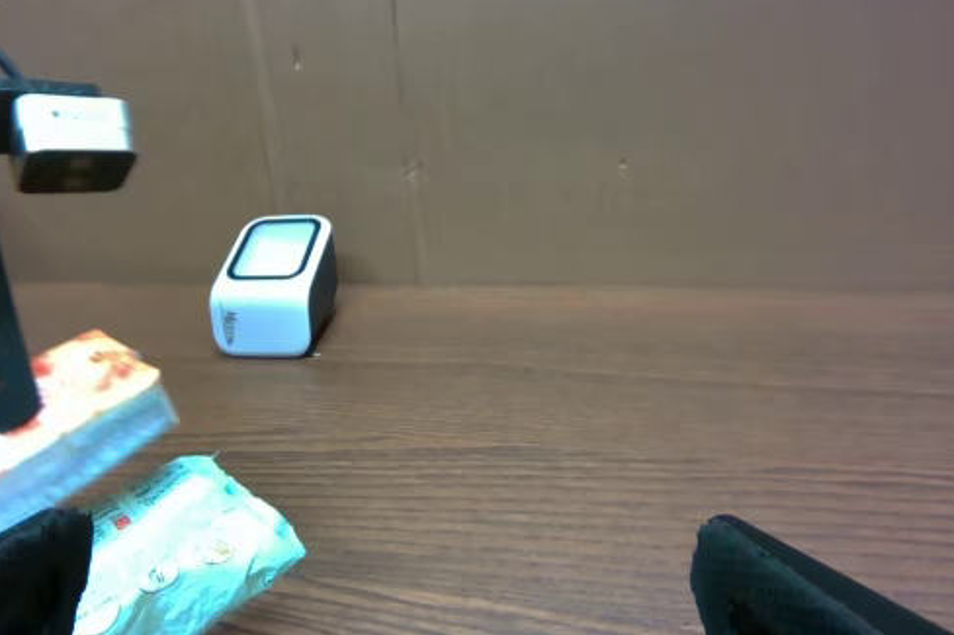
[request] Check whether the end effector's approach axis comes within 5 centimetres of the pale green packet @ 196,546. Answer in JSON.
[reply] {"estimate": false}
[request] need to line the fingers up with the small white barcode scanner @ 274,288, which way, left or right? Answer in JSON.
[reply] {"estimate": "left"}
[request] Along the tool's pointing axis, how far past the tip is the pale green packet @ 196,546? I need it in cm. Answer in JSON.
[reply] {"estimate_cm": 8.9}
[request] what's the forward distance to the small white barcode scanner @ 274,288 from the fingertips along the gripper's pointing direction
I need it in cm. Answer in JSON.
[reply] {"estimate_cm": 41.0}
